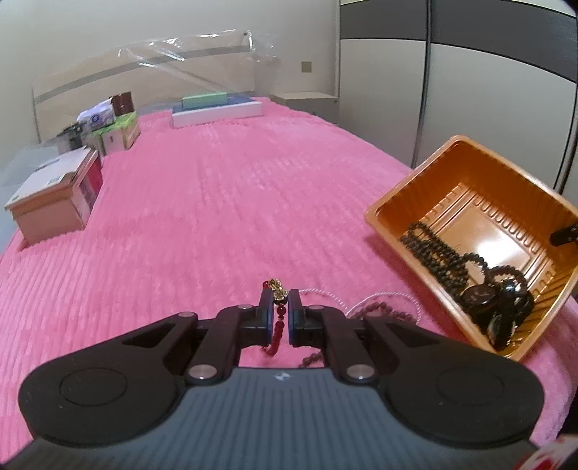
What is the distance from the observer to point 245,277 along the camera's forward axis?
1.025 ft

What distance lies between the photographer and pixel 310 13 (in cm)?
155.9

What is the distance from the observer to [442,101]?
1.143m

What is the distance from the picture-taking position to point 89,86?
3.996 ft

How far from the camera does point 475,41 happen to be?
31.09 inches

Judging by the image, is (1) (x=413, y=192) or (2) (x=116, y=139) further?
(2) (x=116, y=139)

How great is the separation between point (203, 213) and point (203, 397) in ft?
1.316

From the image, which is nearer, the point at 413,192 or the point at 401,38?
the point at 413,192

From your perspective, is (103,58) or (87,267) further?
(103,58)

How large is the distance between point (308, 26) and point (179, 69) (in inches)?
40.18

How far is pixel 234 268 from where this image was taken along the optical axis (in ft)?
1.066

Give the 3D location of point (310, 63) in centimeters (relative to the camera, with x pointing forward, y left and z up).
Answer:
(182.7, -21.7, 128.9)

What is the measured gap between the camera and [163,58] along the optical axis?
1.351 meters

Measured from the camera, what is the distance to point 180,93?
1.509m

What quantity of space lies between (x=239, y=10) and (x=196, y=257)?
1.864m

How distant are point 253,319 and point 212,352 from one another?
0.116ft

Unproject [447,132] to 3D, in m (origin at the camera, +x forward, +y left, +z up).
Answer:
(1.187, -0.889, 0.517)

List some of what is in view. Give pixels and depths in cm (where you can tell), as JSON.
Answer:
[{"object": "red bead bracelet", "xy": [278, 327]}, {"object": "flat white box", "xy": [217, 110], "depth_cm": 93.6}]
